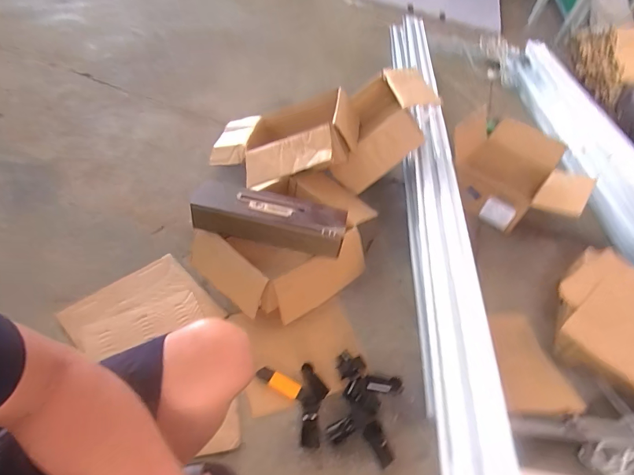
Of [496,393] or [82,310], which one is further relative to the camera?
[82,310]

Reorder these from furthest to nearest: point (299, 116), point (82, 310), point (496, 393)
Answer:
point (299, 116), point (82, 310), point (496, 393)

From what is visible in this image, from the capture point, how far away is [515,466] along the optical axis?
63.1cm

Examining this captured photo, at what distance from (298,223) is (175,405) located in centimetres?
53.9

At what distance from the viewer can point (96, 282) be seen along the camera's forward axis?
102.2 centimetres

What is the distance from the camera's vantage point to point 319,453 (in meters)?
0.754

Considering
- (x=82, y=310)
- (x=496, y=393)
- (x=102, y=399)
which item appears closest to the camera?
(x=102, y=399)

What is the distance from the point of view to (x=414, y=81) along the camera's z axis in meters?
1.381

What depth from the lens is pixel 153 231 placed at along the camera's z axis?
1134mm

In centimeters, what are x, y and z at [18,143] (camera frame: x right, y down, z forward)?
(-116.8, -36.8, 144.5)

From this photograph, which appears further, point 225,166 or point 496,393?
point 225,166

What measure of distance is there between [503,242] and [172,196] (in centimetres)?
112.3

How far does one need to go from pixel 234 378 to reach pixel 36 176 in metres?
1.332

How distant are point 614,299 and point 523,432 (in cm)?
45.0

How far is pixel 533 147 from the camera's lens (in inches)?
57.58

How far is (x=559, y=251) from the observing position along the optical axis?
1.251 metres

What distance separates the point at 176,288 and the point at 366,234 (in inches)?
23.20

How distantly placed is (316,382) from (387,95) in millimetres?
1063

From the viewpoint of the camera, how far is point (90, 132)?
4.870 ft

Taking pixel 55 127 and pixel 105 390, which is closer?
pixel 105 390

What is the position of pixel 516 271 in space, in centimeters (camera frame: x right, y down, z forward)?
(63.9, 10.9, 121.4)

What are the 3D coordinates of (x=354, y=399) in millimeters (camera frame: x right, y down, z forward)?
(83, 358, 828)

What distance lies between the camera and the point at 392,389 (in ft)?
2.802
